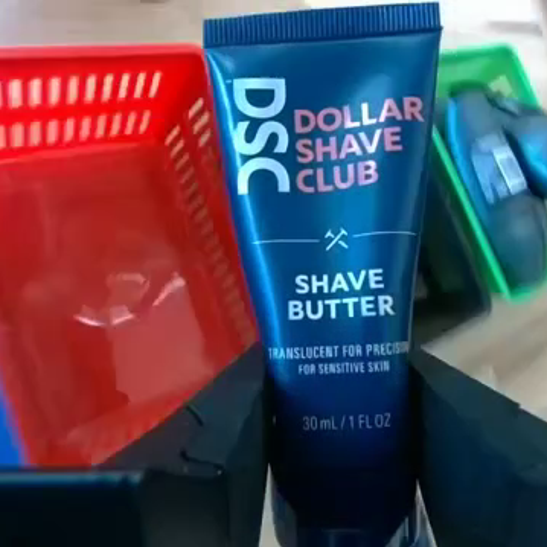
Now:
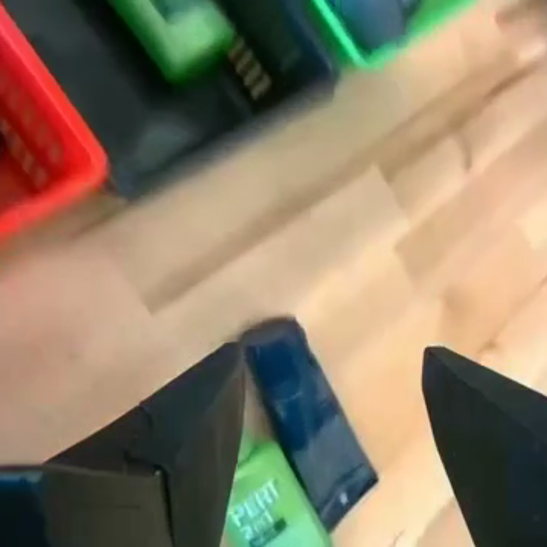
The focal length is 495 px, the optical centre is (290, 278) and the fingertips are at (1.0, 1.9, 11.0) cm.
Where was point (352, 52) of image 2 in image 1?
[504, 290]
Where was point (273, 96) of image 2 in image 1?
[428, 306]
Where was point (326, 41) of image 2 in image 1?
[486, 281]
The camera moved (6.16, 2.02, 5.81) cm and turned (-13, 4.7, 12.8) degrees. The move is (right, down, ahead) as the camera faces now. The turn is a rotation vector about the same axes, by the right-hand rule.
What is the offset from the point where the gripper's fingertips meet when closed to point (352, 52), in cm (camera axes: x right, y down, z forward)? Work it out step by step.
Match in image 1: (504, 290)
Lens distortion: small
Without the rotation = (504, 290) rotated by (13, -4.7, -12.8) degrees = (448, 135)
Parallax in x = 448 − 352 = 96 px
Pixels from centre = 448 − 290 = 158 px
Depth = (focal length × move right − pixels from centre × move ahead) / parallax = (495 × 6.16 − 158 × 5.81) / 96 = (3049.2 − 917.98) / 96 = 2131.22 / 96 = 22.2 cm
Right of the camera = (x − centre x) × depth / focal length = (352 − 290) × 22.2 / 495 = 2.8 cm
Down from the camera = (y − centre y) × depth / focal length = (52 − 278) × 22.2 / 495 = -10.1 cm
Offset = (right, down, depth) − fingertips = (2.8, -10.1, 22.2) − (1.0, 1.9, 11.0) = (1.8, -12.0, 11.2) cm
Between the fingers? no
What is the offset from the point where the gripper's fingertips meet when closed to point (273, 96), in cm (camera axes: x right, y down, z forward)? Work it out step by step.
Match in image 1: (428, 306)
Lens distortion: small
Without the rotation = (428, 306) rotated by (13, -4.7, -12.8) degrees = (378, 167)
Parallax in x = 378 − 273 = 105 px
Pixels from centre = 378 − 290 = 88 px
Depth = (focal length × move right − pixels from centre × move ahead) / parallax = (495 × 6.16 − 88 × 5.81) / 105 = (3049.2 − 511.28) / 105 = 2537.92 / 105 = 24.2 cm
Right of the camera = (x − centre x) × depth / focal length = (273 − 290) × 24.2 / 495 = -0.8 cm
Down from the camera = (y − centre y) × depth / focal length = (96 − 278) × 24.2 / 495 = -8.9 cm
Offset = (right, down, depth) − fingertips = (-0.8, -8.9, 24.2) − (1.0, 1.9, 11.0) = (-1.8, -10.8, 13.2) cm
Between the fingers? no
